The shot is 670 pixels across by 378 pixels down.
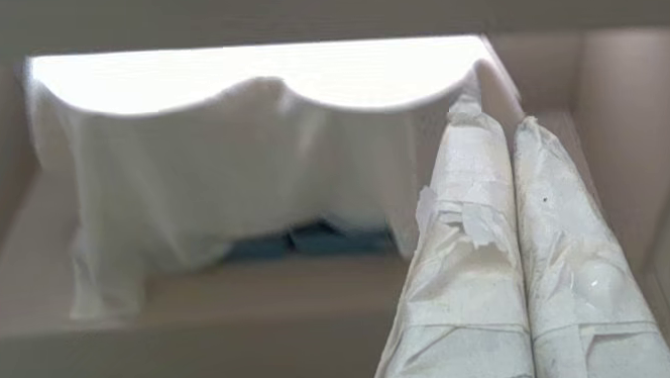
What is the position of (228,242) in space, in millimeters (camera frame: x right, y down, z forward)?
(-128, 66, 853)

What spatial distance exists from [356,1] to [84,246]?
0.524 metres

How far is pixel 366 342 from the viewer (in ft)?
2.835

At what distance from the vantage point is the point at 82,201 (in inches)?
31.81

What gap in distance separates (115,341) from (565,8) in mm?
667

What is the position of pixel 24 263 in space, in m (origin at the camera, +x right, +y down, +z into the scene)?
(-0.394, 0.096, 0.930)

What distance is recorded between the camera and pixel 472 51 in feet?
2.430

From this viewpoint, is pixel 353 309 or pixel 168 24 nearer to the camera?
pixel 168 24

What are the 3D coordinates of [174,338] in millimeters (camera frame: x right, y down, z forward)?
(-194, 185, 859)

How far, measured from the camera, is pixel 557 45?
0.930m

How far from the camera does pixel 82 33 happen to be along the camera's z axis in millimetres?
531

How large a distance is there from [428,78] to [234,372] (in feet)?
1.586

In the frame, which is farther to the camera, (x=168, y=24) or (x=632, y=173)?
(x=632, y=173)

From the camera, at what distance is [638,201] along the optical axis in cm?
74.3

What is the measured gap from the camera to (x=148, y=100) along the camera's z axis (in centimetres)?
74.3

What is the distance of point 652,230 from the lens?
2.336ft

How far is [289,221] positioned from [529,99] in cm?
45.1

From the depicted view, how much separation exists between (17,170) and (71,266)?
0.175 m

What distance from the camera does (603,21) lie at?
1.646ft

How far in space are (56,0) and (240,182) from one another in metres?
0.315
